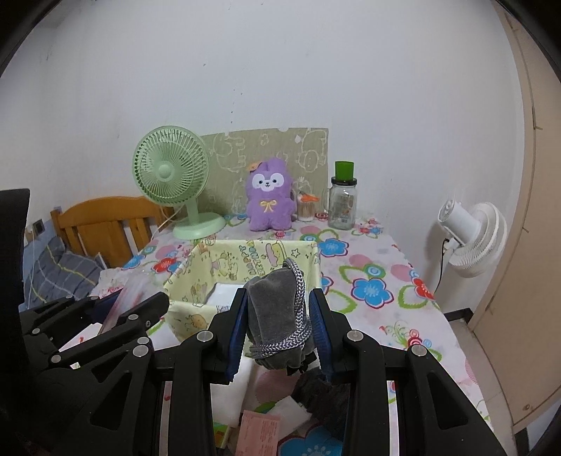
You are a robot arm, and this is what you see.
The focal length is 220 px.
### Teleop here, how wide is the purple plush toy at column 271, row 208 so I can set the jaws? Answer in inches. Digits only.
4.8

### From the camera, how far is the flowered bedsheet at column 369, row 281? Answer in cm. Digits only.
38.3

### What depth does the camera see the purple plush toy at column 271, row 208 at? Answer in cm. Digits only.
57.7

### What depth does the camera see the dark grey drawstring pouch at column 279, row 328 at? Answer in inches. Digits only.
3.9

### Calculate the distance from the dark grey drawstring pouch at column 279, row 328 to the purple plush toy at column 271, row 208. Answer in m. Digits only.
0.496

